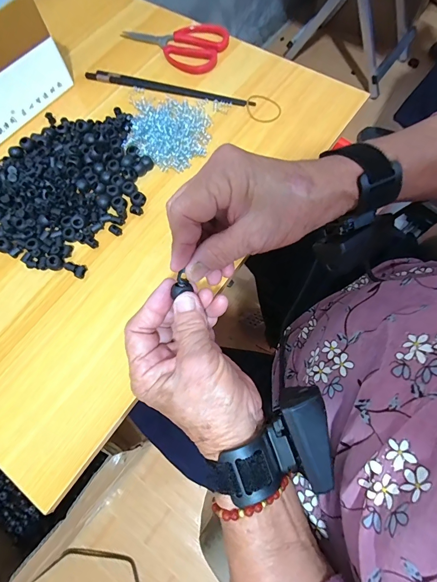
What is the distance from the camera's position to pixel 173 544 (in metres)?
0.685

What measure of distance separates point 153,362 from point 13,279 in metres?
0.220

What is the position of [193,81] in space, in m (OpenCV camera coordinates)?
(-0.035, -0.297, 0.454)

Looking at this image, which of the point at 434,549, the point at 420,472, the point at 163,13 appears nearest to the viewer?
the point at 434,549

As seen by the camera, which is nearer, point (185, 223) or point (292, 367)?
point (185, 223)

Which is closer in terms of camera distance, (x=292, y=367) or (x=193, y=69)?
(x=292, y=367)

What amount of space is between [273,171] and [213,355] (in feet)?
0.424

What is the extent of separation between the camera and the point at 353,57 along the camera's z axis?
1.231m

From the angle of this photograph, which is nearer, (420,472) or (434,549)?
(434,549)

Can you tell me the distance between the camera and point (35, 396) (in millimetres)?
308

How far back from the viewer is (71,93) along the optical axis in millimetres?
462

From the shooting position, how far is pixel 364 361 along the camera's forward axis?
0.885 feet

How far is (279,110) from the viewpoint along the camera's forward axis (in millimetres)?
432

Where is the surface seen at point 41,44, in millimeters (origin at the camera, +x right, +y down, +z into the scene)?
(-225, -314, 408)

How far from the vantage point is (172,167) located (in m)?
0.401

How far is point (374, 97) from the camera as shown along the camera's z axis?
1.123 meters

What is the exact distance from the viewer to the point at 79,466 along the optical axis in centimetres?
28.9

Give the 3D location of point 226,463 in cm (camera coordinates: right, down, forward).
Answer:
(0.5, 11.3, 21.0)

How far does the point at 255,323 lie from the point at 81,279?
522 millimetres

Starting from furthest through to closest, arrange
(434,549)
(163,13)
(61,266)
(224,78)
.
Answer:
(163,13)
(224,78)
(61,266)
(434,549)

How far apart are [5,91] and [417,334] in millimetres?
537

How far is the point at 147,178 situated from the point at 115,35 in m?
0.299

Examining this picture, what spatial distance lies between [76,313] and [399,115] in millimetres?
963
